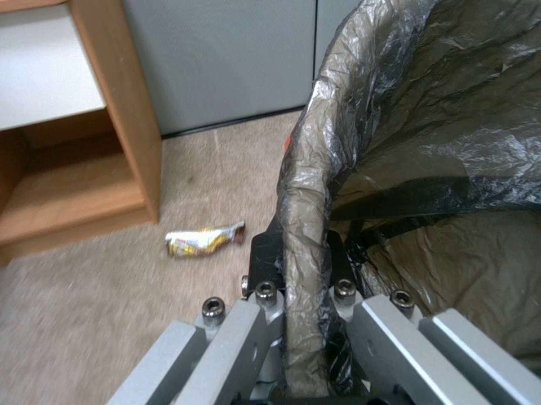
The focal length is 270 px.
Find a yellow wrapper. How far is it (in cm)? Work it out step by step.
Position in the image: (203, 239)
Opposite edges: (167, 247), (243, 235)
Span in the image = √((243 − 167)² + (247 − 235)²) = 77 px
Physical span ≈ 20.5 cm
Depth = focal length × physical span / span in the image = 270 × 20.5 / 77 = 71.9 cm
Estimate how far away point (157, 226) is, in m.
0.797
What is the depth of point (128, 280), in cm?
70.0
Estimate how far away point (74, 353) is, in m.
0.601
